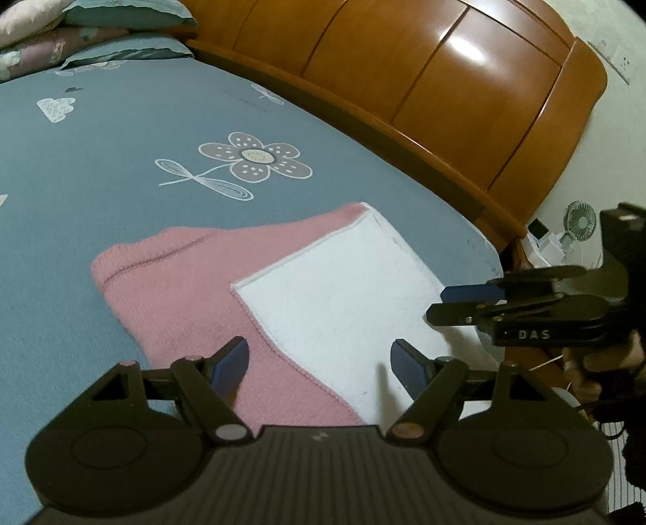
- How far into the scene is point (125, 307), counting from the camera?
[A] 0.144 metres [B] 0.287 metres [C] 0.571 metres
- [A] 0.144 metres
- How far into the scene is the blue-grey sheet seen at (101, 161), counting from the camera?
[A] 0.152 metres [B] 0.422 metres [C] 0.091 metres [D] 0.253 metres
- [D] 0.253 metres
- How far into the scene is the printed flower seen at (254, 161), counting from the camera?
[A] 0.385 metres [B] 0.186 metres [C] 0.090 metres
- [A] 0.385 metres
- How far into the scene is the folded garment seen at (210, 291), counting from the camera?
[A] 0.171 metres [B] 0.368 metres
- [A] 0.171 metres
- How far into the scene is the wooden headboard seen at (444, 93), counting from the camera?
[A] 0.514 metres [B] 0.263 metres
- [A] 0.514 metres
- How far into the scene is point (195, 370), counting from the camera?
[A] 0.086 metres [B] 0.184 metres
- [A] 0.086 metres
